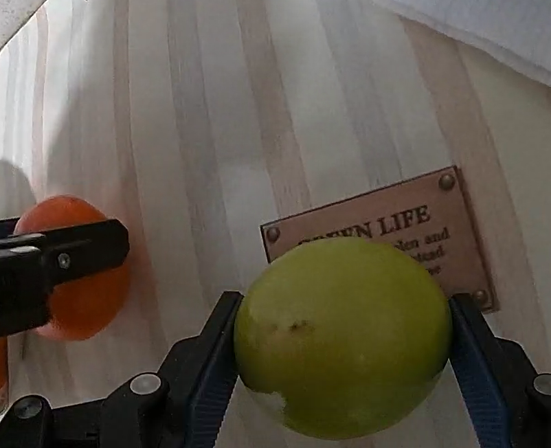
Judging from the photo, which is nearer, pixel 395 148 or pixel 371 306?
pixel 371 306

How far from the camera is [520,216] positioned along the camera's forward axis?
0.368ft

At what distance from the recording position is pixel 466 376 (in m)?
0.09

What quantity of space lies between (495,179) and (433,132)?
0.03m

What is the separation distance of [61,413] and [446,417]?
11.0cm

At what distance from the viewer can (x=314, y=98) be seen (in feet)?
0.47

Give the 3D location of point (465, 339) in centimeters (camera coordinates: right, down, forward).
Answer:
(4.1, 2.6, 8.6)

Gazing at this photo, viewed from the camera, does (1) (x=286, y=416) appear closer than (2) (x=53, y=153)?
Yes

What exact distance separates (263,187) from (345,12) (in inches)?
2.79

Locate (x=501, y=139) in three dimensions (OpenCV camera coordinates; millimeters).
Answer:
(69, -25, 115)

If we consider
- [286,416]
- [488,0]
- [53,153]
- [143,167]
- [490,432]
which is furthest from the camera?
[53,153]

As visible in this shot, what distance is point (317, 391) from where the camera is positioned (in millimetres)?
85

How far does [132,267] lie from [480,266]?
139 mm

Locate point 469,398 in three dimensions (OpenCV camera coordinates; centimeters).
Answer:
(4.2, 4.1, 8.4)

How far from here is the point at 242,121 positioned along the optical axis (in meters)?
0.16

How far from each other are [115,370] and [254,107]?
13.5 centimetres

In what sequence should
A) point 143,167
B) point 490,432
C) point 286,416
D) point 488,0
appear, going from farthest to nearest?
point 143,167 → point 488,0 → point 286,416 → point 490,432

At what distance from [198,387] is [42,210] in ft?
0.36

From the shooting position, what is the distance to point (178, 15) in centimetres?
17.8

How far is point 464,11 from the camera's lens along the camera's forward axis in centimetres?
12.0

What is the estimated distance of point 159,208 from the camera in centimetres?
17.3

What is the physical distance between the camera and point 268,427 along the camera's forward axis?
0.15m

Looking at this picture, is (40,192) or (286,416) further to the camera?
(40,192)
